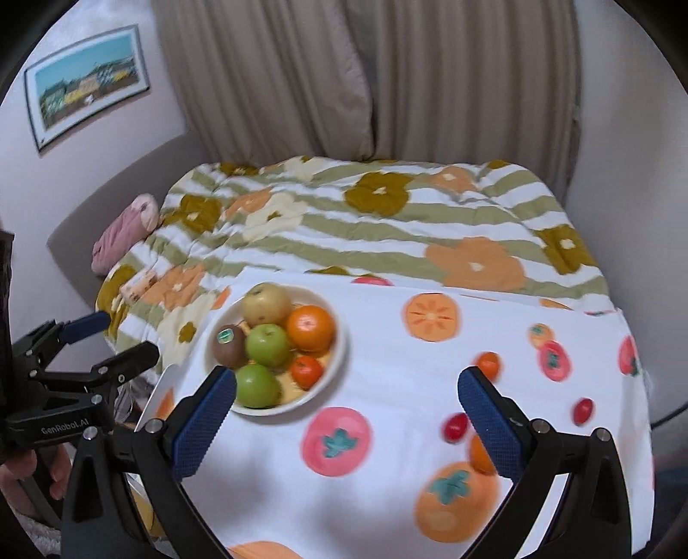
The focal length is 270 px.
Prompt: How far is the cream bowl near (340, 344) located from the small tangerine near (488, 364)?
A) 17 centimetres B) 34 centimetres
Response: A)

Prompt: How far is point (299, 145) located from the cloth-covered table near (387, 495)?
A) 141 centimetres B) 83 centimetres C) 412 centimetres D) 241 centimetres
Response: A)

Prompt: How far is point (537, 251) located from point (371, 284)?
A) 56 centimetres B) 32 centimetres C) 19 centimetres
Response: A)

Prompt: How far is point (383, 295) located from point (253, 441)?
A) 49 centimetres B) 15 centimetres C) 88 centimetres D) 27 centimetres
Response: D)

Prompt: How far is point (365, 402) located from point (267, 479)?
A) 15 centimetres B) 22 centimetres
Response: A)

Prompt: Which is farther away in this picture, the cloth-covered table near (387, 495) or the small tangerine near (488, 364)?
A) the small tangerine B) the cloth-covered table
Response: A)

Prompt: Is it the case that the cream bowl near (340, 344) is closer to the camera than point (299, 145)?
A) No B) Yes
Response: B)

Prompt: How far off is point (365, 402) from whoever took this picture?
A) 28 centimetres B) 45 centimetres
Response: A)

